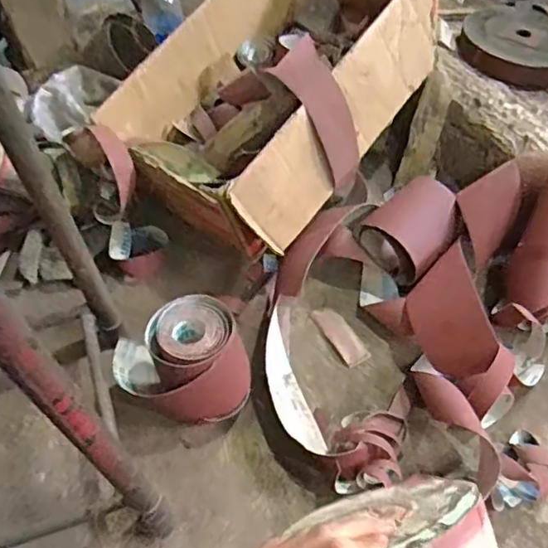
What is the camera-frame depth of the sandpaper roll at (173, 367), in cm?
64.3
